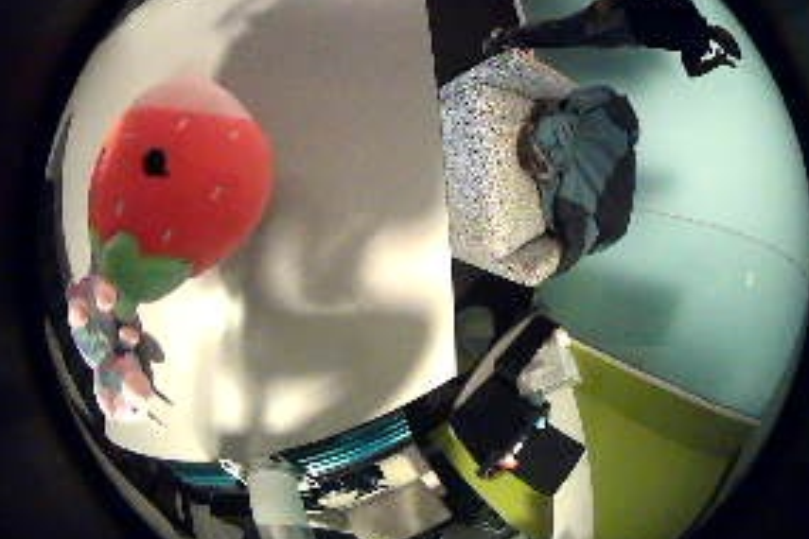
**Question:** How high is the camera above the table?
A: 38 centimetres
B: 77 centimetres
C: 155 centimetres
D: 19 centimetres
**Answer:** D: 19 centimetres

